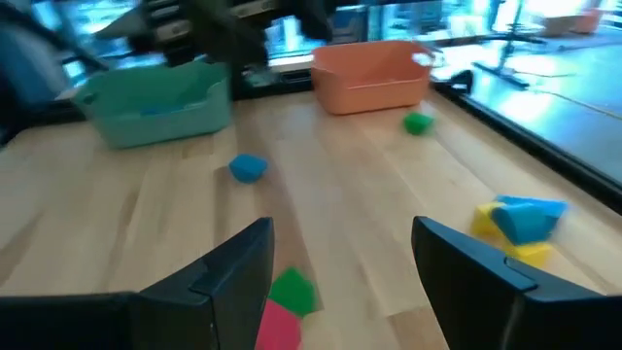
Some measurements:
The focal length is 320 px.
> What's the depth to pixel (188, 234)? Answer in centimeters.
Approximately 32.1 centimeters.
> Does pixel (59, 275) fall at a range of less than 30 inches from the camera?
Yes.
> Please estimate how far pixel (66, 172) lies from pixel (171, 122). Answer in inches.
Approximately 5.8 inches.
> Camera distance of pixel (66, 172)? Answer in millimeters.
Approximately 418 millimeters.
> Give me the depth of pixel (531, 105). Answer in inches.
Approximately 94.3 inches.
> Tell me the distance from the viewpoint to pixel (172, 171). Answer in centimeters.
Approximately 41.2 centimeters.
